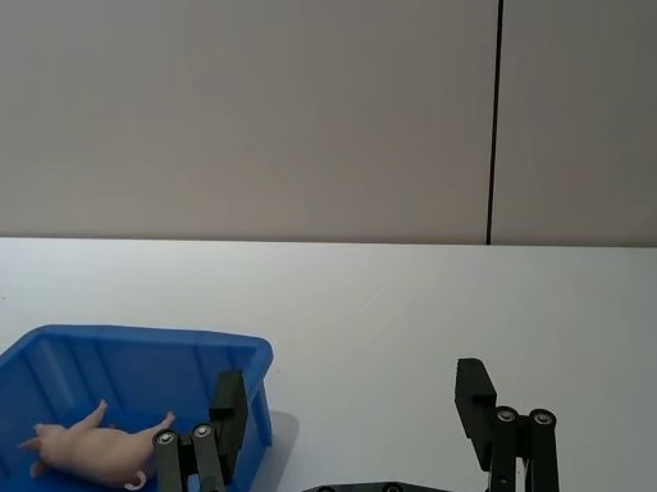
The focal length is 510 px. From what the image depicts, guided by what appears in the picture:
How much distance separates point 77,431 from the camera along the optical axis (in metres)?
0.319

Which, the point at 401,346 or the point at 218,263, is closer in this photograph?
the point at 401,346

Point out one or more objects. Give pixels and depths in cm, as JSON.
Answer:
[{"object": "blue box", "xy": [237, 355], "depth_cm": 31.8}, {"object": "pale-pink pig doll", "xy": [96, 451], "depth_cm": 30.5}]

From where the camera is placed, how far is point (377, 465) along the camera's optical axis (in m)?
0.312

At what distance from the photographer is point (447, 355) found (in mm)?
397

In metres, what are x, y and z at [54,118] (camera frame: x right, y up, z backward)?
(-0.320, 0.149, -0.591)

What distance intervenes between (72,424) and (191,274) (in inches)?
8.44

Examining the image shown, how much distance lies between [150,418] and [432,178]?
13.81 inches

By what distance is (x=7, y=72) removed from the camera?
57.4 centimetres

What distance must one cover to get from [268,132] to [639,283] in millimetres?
395

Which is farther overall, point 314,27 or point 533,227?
point 533,227

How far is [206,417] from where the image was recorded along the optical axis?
0.347 metres

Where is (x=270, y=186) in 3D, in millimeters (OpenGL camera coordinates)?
(-65, 68, -577)

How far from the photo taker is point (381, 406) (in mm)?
355

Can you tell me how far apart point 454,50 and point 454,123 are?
0.225 feet

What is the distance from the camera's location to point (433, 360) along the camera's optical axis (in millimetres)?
392

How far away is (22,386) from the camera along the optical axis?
1.096 ft

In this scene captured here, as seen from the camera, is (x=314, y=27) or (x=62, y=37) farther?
(x=62, y=37)
